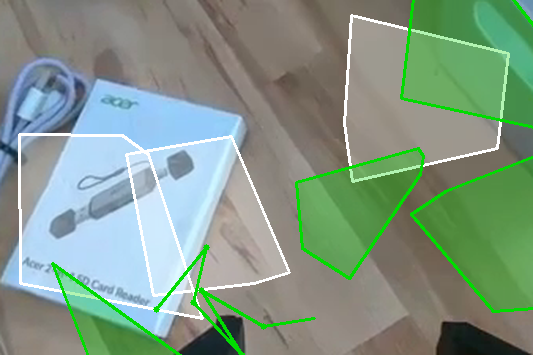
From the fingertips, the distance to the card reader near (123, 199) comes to 17.6cm.
